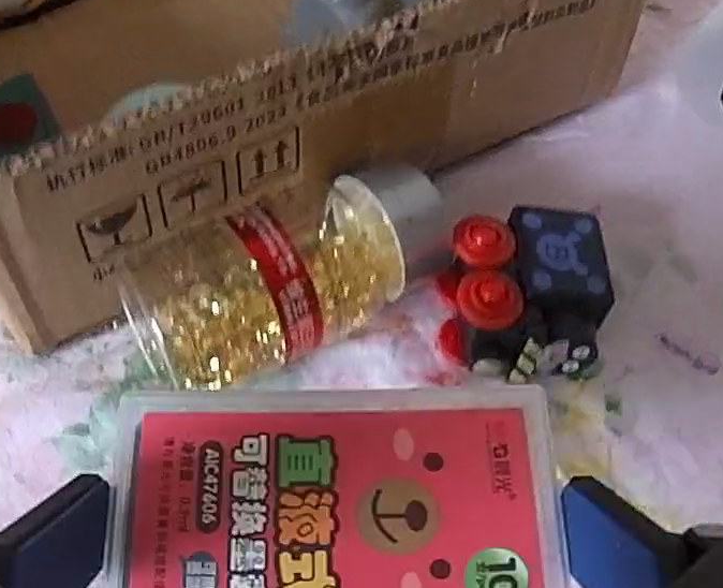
20 inches: is pixel (241, 61) farther than that from the camera? Yes or no?
Answer: no
How far is pixel (209, 41) from me, looking through this camera, in inches? Round it. Tell me briefly.
Answer: About 12 inches.
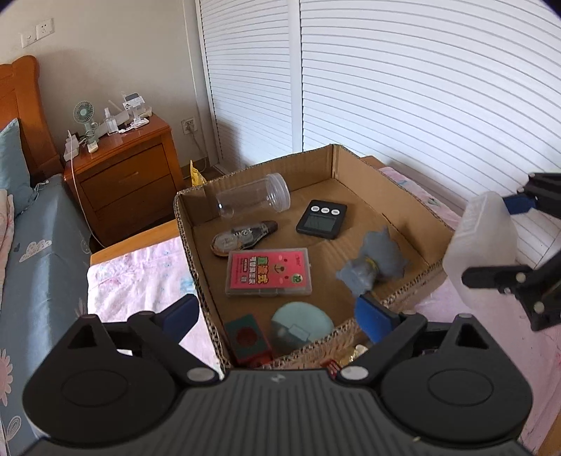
90 inches: is pixel (189, 159) farther than that from the camera? Yes or no?
Answer: no
How far is pixel (232, 55) from me, looking through this camera, in inches? Round it. Tell me briefly.
Answer: About 35 inches.
